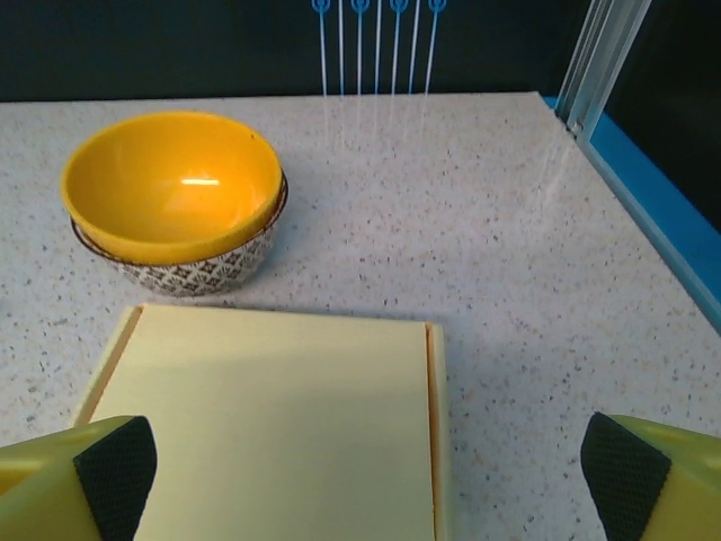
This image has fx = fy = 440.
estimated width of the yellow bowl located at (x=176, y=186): 108 mm
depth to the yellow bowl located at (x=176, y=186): 278 mm
